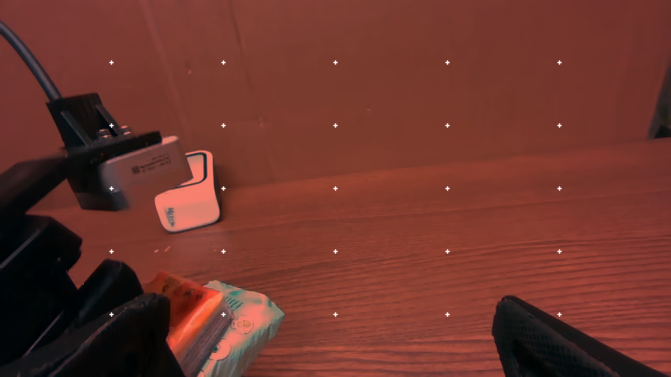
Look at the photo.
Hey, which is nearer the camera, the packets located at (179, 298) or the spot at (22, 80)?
packets located at (179, 298)
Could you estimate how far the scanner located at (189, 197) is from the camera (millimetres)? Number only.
513
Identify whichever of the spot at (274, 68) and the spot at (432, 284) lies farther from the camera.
spot at (274, 68)
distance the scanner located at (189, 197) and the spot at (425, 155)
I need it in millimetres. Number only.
405
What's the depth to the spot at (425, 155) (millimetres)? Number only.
618
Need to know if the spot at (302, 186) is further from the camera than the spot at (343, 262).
yes
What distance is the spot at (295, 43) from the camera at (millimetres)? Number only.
546
